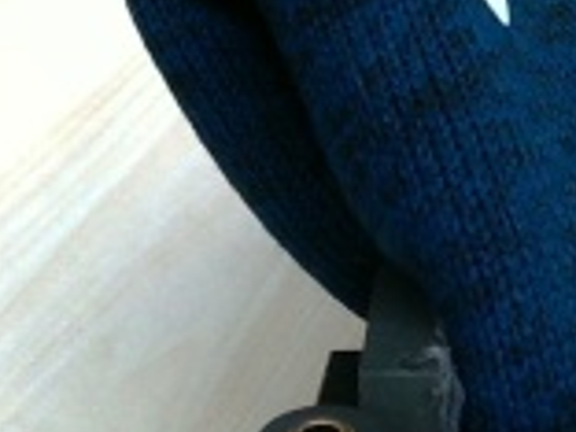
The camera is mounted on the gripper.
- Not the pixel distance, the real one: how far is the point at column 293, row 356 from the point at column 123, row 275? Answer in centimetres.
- About 6.1 centimetres.
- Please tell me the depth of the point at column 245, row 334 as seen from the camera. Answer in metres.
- About 0.271 metres.
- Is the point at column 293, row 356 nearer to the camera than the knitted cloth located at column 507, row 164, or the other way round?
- The knitted cloth located at column 507, row 164.
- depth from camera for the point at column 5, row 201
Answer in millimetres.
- About 287 millimetres.
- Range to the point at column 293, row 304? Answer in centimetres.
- About 27.4 centimetres.
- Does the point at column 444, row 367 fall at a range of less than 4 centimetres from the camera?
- No.
